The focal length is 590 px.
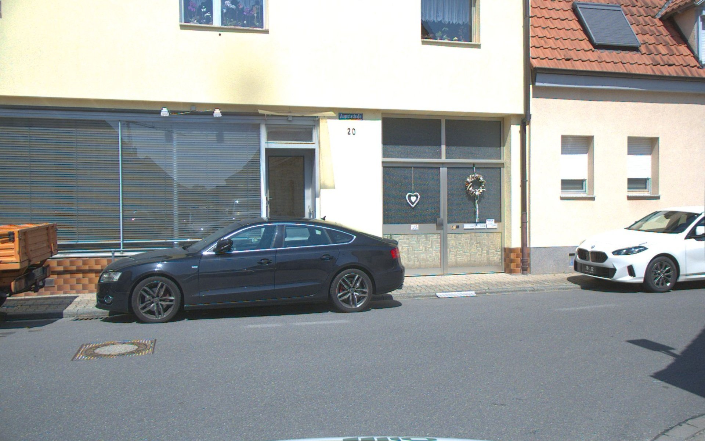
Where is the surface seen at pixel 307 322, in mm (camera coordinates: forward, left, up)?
(8075, 697, -1368)

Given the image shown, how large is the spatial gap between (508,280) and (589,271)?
5.11ft

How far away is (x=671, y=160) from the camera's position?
45.0 ft

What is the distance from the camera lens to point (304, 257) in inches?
342

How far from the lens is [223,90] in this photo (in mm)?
11056

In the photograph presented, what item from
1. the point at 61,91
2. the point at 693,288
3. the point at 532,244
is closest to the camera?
the point at 61,91

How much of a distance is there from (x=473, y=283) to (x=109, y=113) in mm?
7528

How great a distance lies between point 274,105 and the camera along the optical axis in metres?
11.3

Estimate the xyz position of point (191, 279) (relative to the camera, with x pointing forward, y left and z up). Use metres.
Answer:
(8.24, 2.31, -0.82)

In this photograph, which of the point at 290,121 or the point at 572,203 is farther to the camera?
the point at 572,203

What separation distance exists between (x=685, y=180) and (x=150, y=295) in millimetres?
12025

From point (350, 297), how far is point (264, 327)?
168cm

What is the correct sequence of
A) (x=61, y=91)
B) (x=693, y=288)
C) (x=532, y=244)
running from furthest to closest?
(x=532, y=244)
(x=693, y=288)
(x=61, y=91)

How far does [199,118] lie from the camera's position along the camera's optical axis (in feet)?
36.6

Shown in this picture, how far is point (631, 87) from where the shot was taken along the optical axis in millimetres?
13200

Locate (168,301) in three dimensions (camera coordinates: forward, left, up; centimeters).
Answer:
(820, 262, -112)

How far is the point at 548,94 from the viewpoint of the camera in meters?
12.9

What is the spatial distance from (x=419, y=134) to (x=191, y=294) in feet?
20.6

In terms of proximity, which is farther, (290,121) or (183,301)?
(290,121)

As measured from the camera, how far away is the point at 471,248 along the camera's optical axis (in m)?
12.9

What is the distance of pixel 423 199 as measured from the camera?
1263 cm

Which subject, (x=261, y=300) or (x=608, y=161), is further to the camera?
(x=608, y=161)

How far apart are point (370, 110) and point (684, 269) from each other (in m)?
6.51
